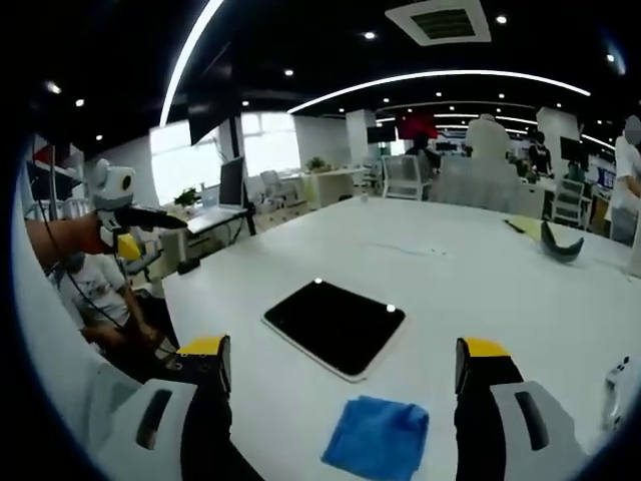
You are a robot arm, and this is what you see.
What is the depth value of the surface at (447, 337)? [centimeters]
27.9 cm.

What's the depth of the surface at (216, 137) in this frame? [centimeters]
380.8 cm.

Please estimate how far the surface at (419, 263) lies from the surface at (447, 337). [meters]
0.248 m.

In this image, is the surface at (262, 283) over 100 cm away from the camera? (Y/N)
N.

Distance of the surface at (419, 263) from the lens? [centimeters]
50.2 cm.

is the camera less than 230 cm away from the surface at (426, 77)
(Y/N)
N.

